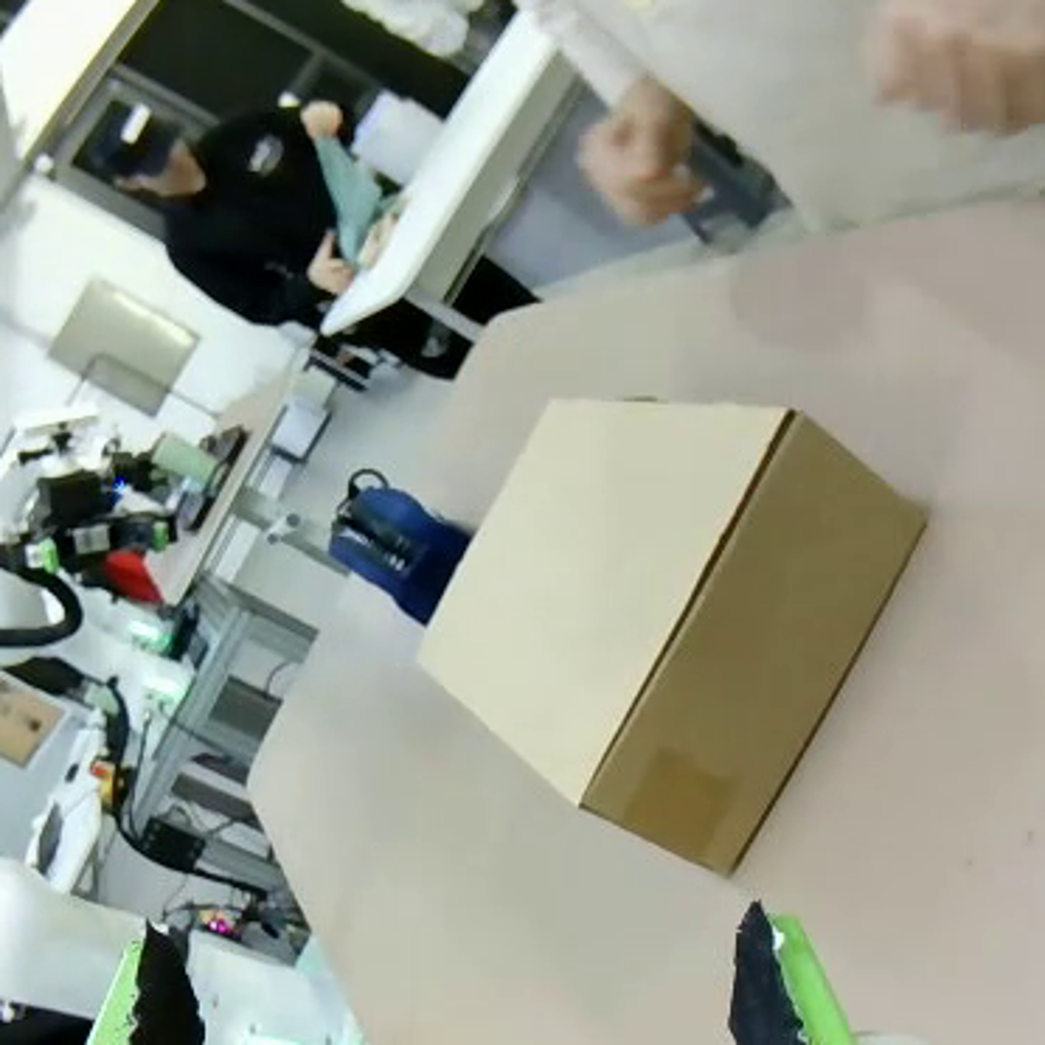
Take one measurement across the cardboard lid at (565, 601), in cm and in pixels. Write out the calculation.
Actual span ≈ 18.7 cm
Edge pixels: (495, 732), (671, 405)
Span in the image = √((671 − 495)² + (732 − 405)²) = 371 px
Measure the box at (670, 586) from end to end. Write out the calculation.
Actual span ≈ 18.2 cm
Edge pixels: (559, 791), (768, 409)
Span in the image = √((768 − 559)² + (791 − 409)²) = 435 px
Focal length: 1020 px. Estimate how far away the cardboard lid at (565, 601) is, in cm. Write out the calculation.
Depth = focal length × actual span / span in the image = 1020 × 18.7 / 371 = 51.4 cm
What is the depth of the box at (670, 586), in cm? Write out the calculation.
Depth = focal length × actual span / span in the image = 1020 × 18.2 / 435 = 42.7 cm
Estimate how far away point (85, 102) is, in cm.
529.3
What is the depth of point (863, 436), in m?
0.48
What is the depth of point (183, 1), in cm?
530.9
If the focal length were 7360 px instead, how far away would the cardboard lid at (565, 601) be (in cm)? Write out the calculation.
Depth = focal length × actual span / span in the image = 7360 × 18.7 / 371 = 371.0 cm
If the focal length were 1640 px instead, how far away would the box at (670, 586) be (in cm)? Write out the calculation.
Depth = focal length × actual span / span in the image = 1640 × 18.2 / 435 = 68.6 cm
